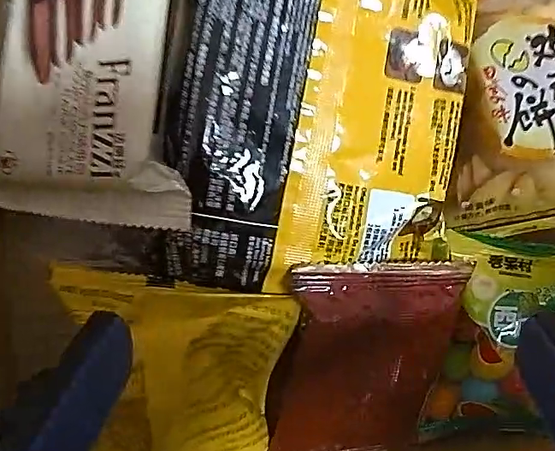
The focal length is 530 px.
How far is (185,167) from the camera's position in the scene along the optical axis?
145 mm

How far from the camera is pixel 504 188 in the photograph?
0.549 ft

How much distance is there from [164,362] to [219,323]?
21 millimetres

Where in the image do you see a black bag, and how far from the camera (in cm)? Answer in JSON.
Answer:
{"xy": [250, 65], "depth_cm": 14.6}

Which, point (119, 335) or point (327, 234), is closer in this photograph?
point (119, 335)

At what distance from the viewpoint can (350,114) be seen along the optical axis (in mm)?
150

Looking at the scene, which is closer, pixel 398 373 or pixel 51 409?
pixel 51 409

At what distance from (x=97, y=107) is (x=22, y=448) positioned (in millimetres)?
103

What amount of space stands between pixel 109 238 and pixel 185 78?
62mm

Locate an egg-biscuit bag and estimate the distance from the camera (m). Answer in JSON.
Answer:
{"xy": [541, 91], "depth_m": 0.160}

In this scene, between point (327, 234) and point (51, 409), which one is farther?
point (327, 234)

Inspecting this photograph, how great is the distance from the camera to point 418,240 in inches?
6.39

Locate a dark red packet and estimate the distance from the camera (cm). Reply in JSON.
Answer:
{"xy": [362, 356], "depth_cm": 16.4}

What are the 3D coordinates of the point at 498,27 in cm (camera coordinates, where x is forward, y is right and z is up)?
(16.5, 7.8, 6.9)

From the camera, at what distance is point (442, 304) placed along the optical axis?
0.166m

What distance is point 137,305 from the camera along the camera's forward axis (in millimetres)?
150

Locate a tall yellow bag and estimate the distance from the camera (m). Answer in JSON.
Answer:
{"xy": [379, 91], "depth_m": 0.152}

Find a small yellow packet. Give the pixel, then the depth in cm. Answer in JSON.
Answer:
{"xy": [199, 382], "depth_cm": 15.6}

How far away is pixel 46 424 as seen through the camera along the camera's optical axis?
7.5 centimetres

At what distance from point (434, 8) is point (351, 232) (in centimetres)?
7.9

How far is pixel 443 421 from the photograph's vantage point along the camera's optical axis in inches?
7.36

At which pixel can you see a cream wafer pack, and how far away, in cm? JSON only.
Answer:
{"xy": [88, 65], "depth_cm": 14.5}

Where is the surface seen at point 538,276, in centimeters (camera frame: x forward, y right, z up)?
(16.9, 9.1, -2.0)
